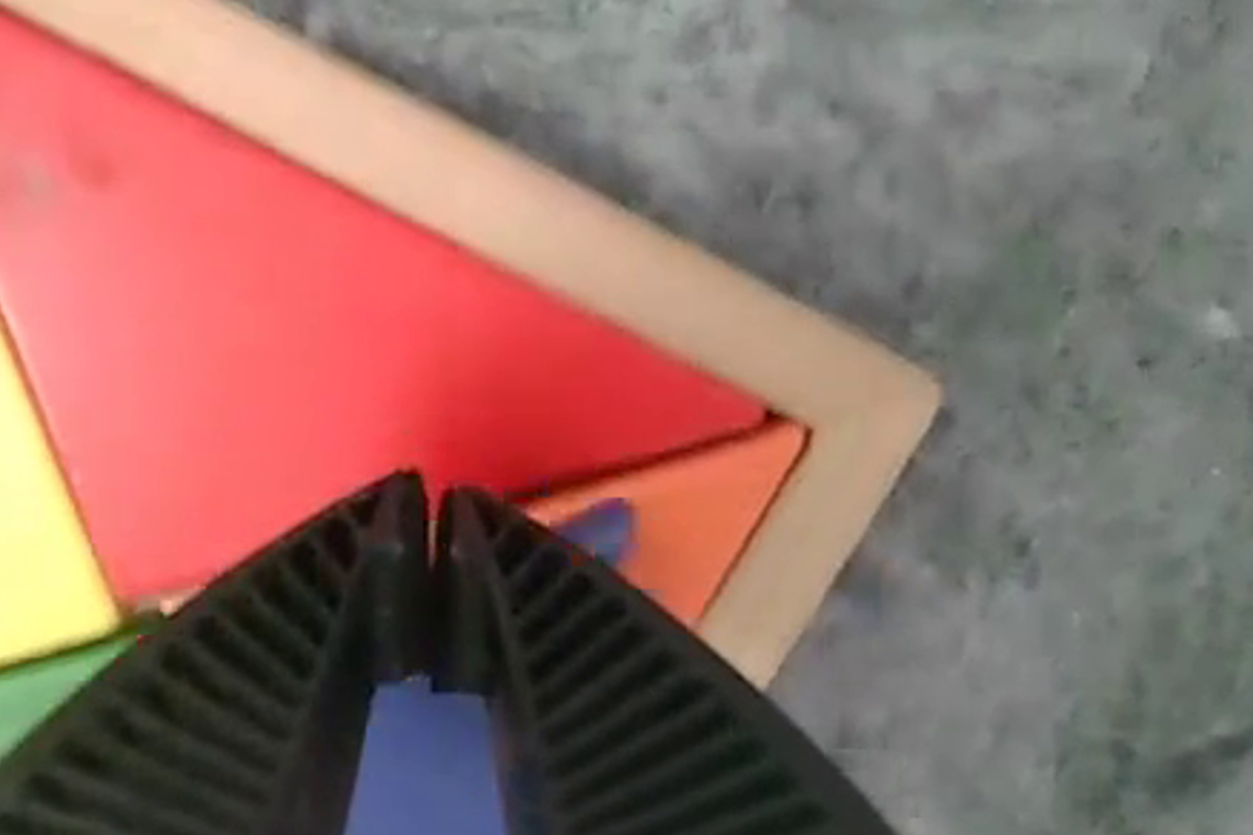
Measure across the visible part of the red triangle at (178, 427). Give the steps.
Physical span ≈ 4.6 cm
Opposite edges: (106, 567), (310, 174)
Apparent span = √((310 − 106)² + (567 − 174)²) = 443 px
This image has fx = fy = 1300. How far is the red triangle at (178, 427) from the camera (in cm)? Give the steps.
Depth = focal length × physical span / apparent span = 1300 × 4.6 / 443 = 13.5 cm
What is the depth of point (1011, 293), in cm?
13.8
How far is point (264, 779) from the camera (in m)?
0.088
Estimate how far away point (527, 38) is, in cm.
13.0
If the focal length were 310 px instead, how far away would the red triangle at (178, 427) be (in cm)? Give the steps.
Depth = focal length × physical span / apparent span = 310 × 4.6 / 443 = 3.2 cm
